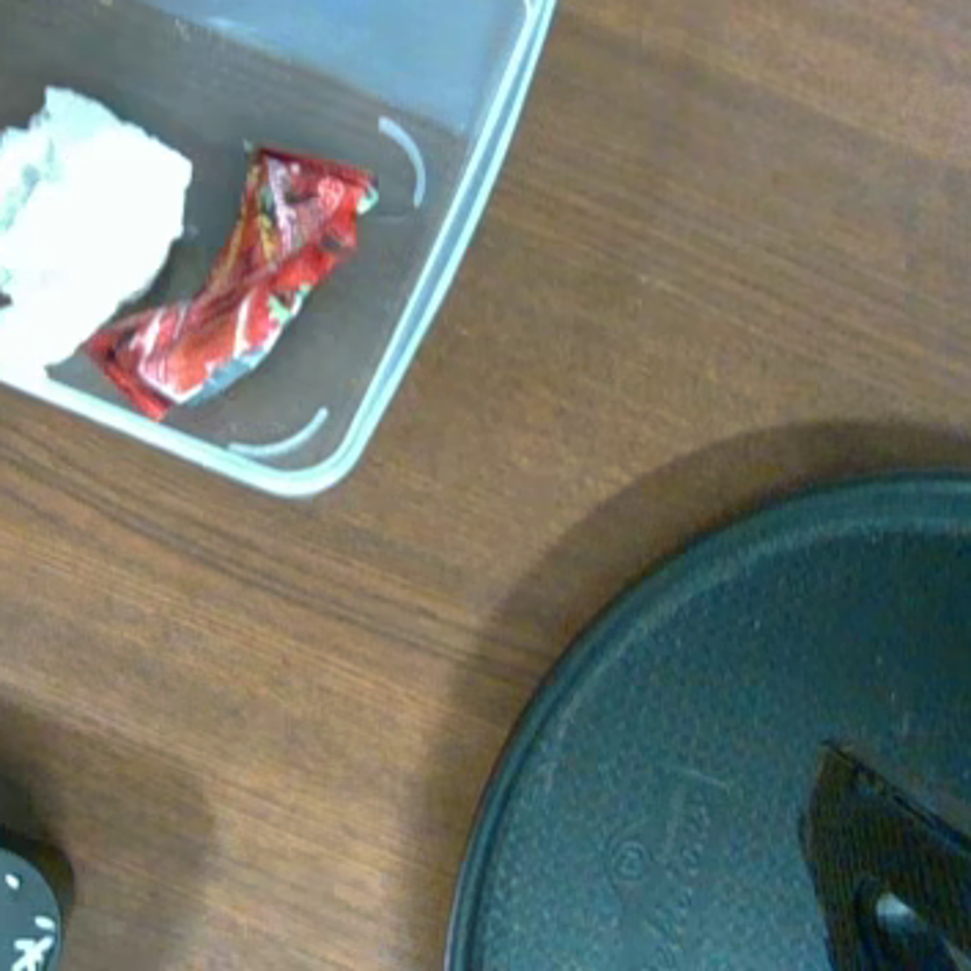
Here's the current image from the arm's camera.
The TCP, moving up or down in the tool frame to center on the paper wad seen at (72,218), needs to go 18mm up.
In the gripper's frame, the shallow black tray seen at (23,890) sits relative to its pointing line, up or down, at 175mm down.
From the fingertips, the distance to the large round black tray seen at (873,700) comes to 290mm.
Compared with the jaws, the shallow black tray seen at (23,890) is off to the left.
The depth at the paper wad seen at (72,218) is 306mm.
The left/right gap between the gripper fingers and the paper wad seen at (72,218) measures 106mm to the left.
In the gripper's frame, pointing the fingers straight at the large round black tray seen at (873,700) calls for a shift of 178mm to the right and 140mm down.
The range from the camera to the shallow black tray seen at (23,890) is 288mm.
